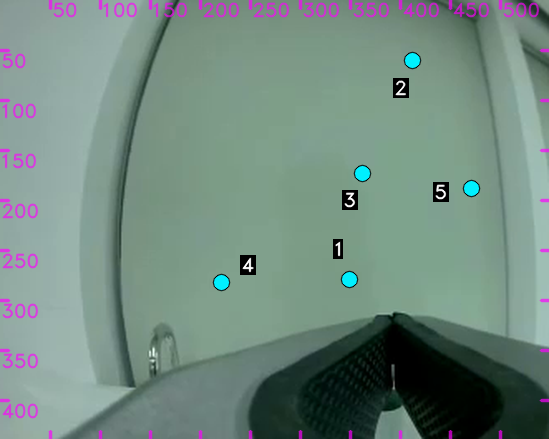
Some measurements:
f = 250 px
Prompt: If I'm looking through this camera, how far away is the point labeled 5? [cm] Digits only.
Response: 85.4

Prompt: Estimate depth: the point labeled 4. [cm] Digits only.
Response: 79.9

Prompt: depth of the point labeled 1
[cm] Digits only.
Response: 81.0

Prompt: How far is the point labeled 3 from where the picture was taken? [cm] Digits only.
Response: 83.0

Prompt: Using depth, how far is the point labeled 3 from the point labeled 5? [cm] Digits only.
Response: 54.9

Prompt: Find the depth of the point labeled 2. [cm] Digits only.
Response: 86.5

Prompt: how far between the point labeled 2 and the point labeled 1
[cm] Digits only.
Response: 98.8

